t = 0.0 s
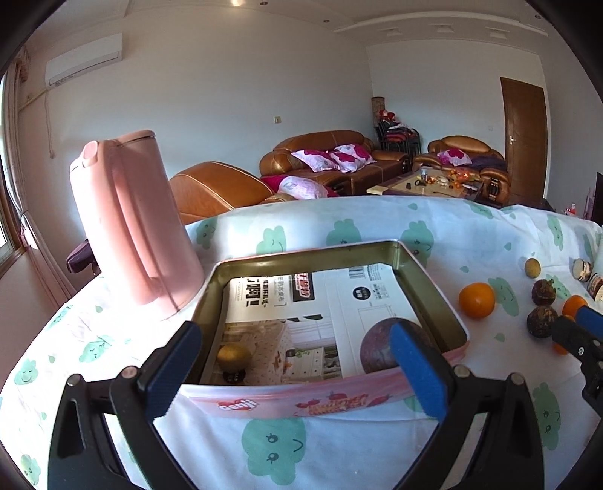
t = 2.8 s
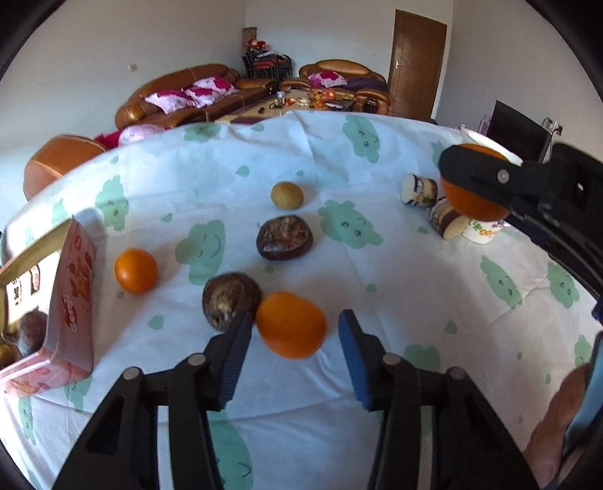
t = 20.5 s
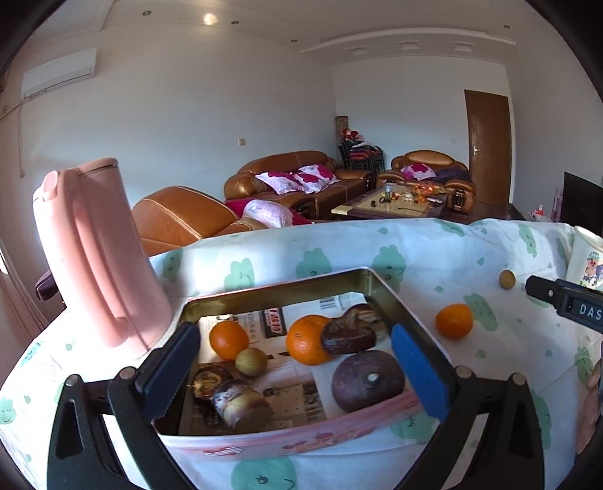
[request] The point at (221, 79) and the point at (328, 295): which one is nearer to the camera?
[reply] the point at (328, 295)
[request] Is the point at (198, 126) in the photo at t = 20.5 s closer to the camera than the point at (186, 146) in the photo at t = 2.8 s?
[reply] no
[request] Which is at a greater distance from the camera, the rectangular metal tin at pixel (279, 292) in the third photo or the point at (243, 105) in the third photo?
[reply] the point at (243, 105) in the third photo
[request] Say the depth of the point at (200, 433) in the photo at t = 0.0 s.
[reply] approx. 12.4 centimetres
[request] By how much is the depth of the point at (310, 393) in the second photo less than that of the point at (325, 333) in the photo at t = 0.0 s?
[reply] 8.5 centimetres
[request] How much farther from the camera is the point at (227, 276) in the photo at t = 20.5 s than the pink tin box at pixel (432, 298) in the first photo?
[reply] 13.5 centimetres
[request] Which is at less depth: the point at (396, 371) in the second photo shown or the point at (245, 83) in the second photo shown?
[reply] the point at (396, 371) in the second photo shown
